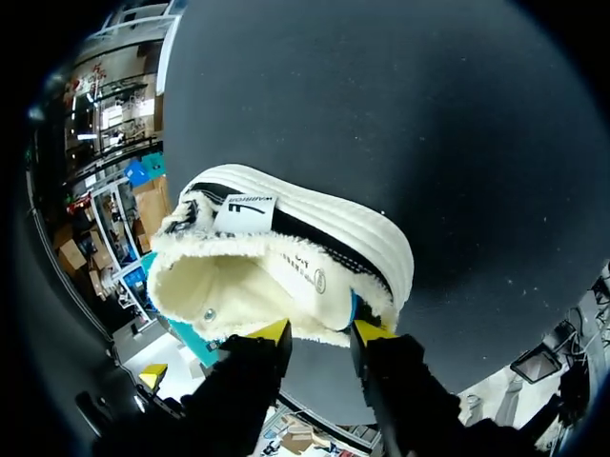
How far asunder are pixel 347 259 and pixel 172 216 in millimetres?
136

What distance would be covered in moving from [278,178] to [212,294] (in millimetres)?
103

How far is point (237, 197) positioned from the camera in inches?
4.53

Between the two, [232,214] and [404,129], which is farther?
[232,214]

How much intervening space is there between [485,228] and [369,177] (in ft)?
0.234

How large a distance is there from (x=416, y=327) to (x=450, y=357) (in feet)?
0.155

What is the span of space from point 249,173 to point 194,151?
15.7 cm

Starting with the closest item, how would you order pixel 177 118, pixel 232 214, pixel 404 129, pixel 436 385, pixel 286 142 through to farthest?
pixel 436 385 < pixel 404 129 < pixel 232 214 < pixel 286 142 < pixel 177 118

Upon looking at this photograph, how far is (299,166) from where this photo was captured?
13.3 cm

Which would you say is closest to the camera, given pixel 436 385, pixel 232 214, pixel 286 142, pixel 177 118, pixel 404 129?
pixel 436 385

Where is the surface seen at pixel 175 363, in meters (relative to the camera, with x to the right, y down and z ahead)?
(-2.281, 1.942, 2.169)

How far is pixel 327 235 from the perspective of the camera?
3.75 inches

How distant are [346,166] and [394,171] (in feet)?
0.095

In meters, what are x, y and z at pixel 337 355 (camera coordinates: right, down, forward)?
(0.024, 0.135, 0.212)

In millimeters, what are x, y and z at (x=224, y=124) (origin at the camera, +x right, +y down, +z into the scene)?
(-95, -120, 162)

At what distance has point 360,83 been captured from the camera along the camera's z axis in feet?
0.267

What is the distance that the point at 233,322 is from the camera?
0.422ft

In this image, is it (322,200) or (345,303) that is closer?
(345,303)

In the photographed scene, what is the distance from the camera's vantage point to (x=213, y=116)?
0.550 feet

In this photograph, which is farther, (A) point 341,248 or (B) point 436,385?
(A) point 341,248

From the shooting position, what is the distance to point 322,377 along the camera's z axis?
0.903 feet

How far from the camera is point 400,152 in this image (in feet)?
0.294

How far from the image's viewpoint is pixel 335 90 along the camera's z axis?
92mm
